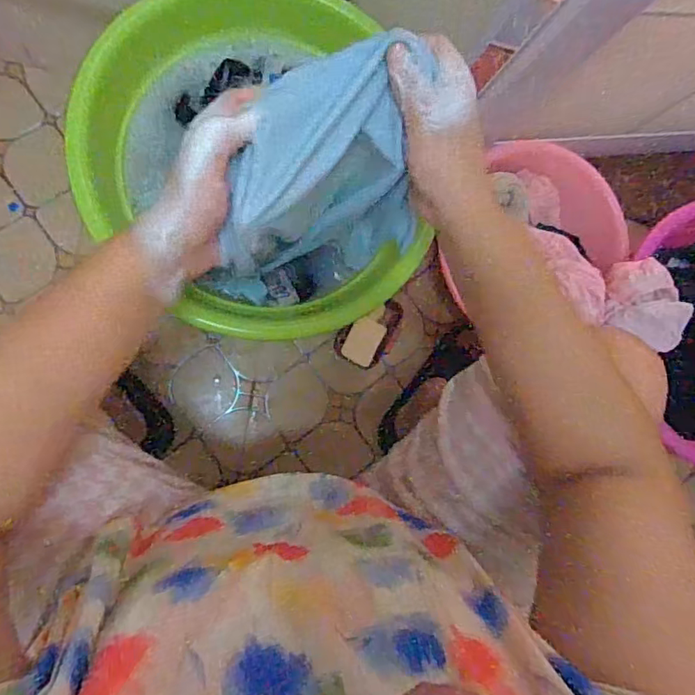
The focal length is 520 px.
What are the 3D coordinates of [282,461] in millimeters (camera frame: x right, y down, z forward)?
(-106, 185, 850)

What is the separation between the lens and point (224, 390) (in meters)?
0.836

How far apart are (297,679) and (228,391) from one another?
0.598 meters

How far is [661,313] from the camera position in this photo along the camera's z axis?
75.2cm

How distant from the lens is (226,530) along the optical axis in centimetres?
39.8

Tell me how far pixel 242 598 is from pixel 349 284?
0.311 meters

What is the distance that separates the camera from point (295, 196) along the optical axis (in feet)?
1.178

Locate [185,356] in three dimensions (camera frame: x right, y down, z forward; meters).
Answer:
(-0.250, 0.013, 0.812)

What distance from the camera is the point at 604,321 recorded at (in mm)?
768

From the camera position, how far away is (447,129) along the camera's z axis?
1.137 ft

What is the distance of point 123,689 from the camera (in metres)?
0.248

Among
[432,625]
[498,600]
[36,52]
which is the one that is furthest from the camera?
[36,52]

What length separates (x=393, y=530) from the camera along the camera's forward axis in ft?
1.319

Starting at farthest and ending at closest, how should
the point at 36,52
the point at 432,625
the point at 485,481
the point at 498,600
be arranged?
1. the point at 36,52
2. the point at 485,481
3. the point at 498,600
4. the point at 432,625

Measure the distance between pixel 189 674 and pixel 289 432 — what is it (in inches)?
23.39

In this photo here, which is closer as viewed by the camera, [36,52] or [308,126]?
[308,126]

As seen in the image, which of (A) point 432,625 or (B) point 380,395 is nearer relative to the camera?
(A) point 432,625

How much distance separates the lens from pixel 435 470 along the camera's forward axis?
0.512 meters

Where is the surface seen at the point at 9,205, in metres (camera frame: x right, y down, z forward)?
(-0.501, -0.212, 0.783)

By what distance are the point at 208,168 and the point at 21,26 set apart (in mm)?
697

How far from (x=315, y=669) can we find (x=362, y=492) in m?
0.209

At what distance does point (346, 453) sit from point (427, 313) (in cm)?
26.8

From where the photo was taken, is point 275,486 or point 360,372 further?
point 360,372
